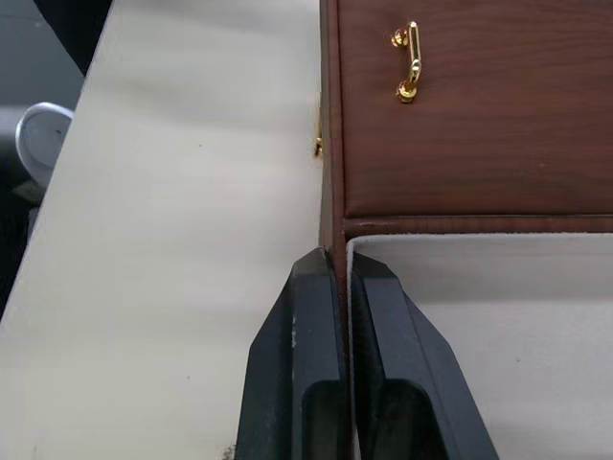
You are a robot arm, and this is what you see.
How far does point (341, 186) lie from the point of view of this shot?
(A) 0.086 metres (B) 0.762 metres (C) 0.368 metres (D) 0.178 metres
(A) 0.086 metres
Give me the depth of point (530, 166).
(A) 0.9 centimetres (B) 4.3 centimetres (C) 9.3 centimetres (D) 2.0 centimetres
(C) 9.3 centimetres
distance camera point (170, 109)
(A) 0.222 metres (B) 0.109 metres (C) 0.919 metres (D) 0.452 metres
(A) 0.222 metres
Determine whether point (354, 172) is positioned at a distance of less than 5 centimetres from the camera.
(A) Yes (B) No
(B) No
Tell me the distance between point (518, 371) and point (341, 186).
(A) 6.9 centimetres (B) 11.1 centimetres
(A) 6.9 centimetres
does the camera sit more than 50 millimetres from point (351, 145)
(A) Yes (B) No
(A) Yes
